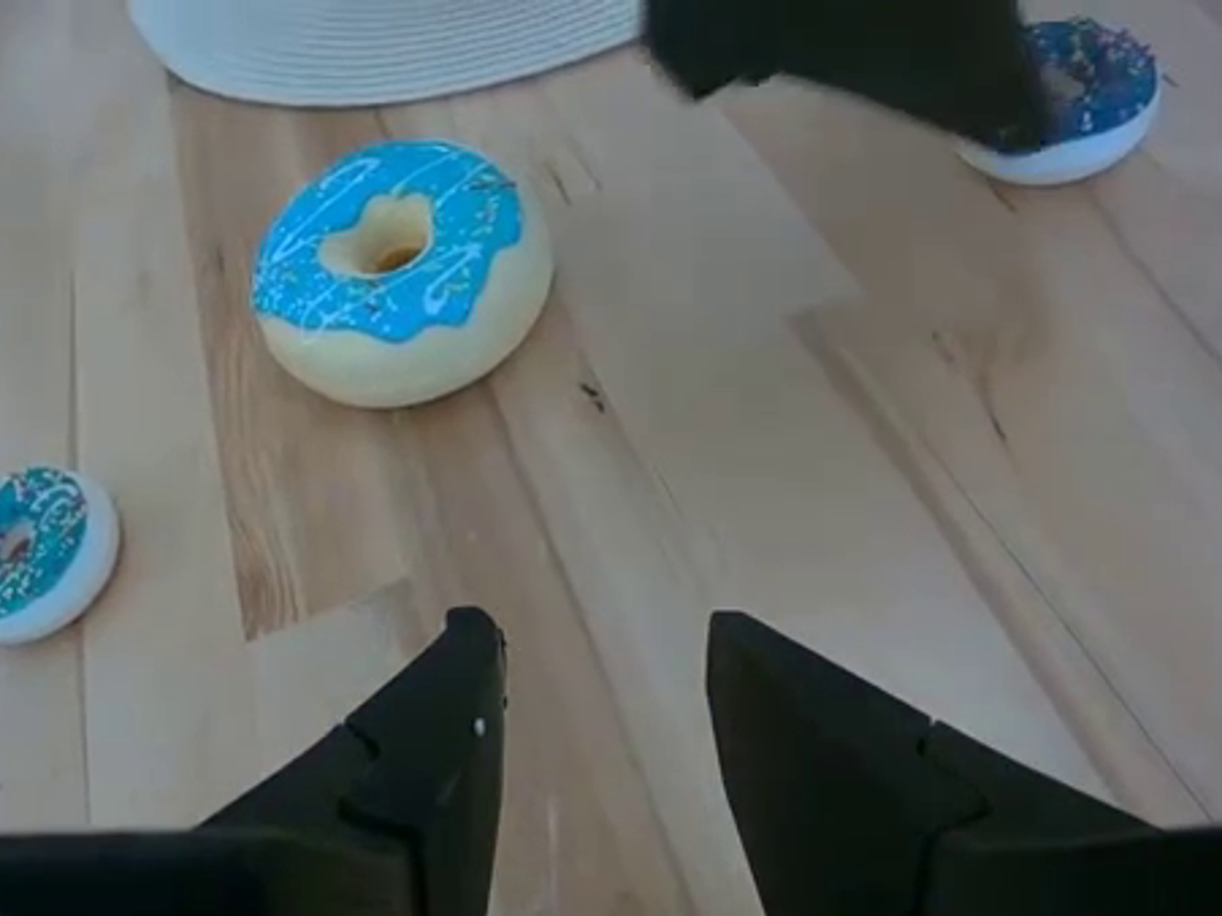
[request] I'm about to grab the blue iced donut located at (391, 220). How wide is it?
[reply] ~7.5 cm
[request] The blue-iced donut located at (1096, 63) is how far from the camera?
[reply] ~21.9 cm
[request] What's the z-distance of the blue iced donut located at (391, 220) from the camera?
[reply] ~24.1 cm
